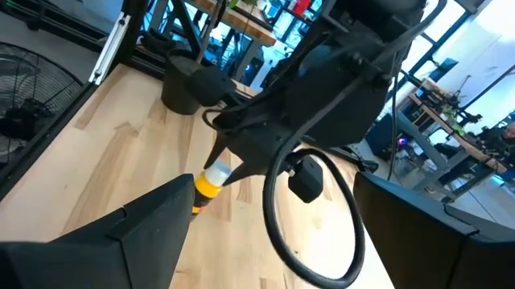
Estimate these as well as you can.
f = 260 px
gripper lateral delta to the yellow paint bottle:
0.067 m to the left
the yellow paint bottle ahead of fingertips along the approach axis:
0.185 m
